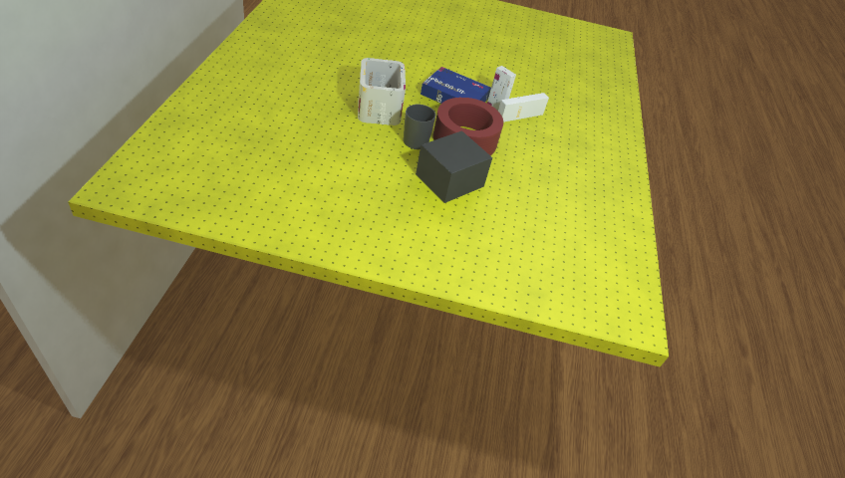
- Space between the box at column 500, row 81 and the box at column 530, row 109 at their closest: 1.0 cm
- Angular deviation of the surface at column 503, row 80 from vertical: 0°
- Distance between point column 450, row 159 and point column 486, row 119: 17.5 cm
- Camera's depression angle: 46°
